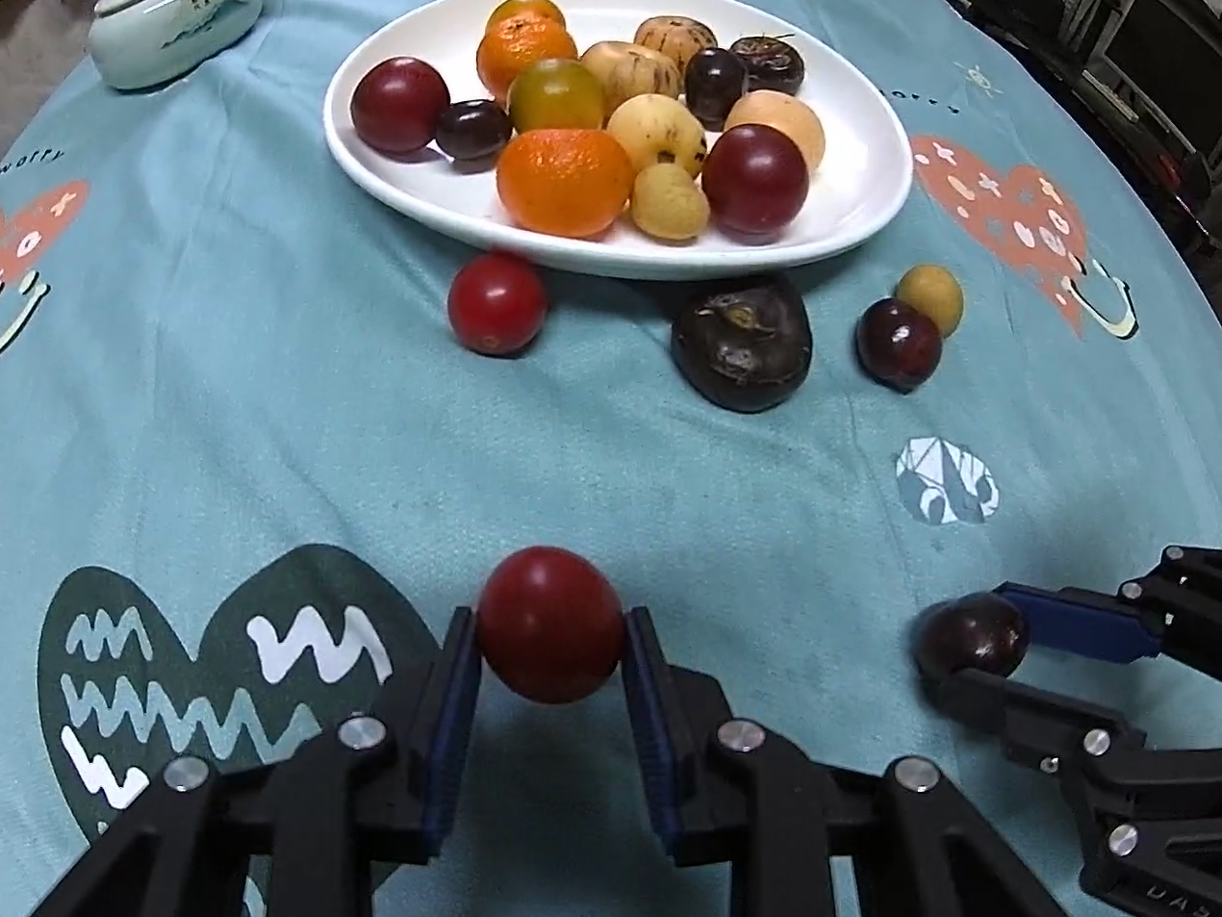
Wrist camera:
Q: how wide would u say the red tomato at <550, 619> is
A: 31mm
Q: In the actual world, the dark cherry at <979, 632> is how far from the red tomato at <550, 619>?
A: 112mm
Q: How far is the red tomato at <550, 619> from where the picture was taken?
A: 107mm
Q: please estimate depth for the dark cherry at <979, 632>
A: 118mm
